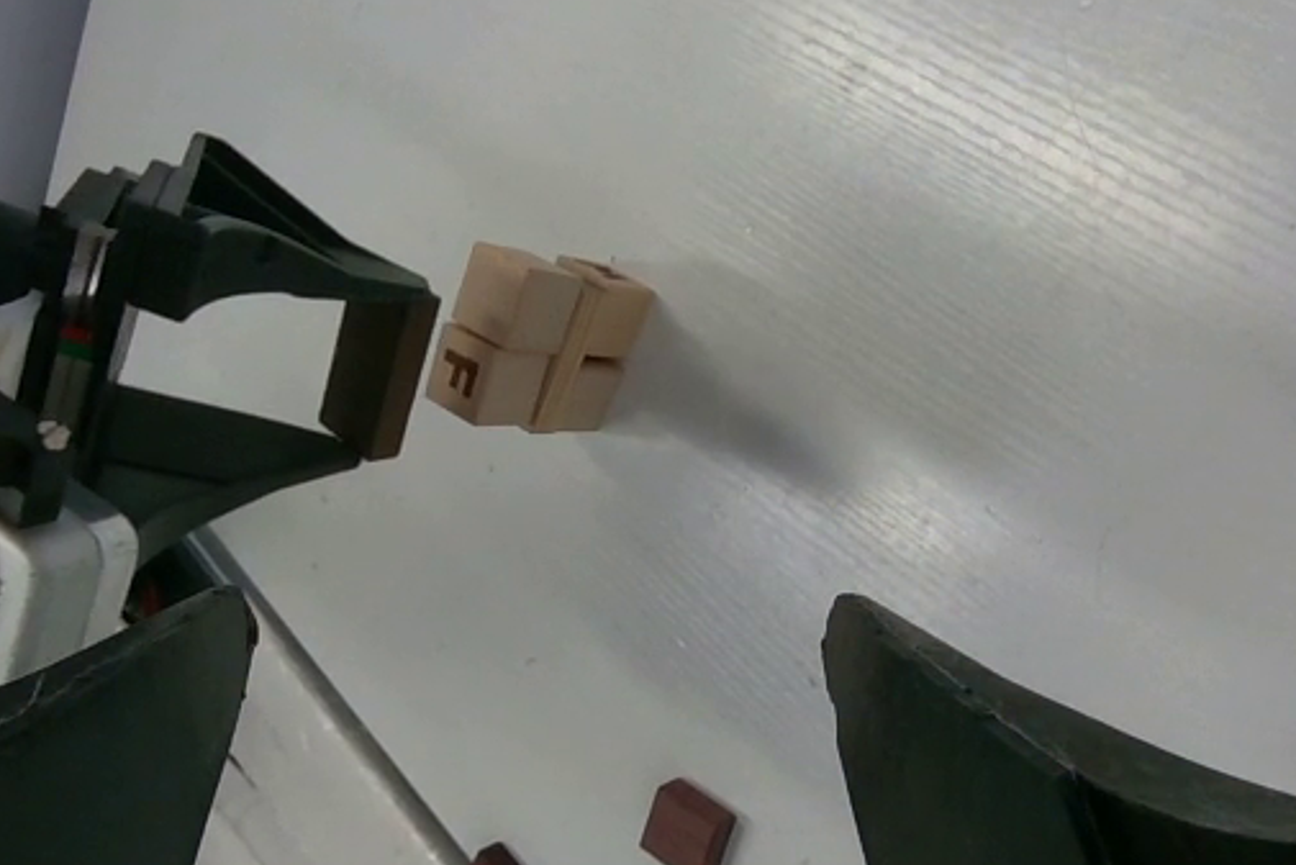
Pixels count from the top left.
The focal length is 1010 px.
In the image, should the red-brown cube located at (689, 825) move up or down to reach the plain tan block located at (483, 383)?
up

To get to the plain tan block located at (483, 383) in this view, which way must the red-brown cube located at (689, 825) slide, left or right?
left

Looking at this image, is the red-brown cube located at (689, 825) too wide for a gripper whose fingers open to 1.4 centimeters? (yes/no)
Yes

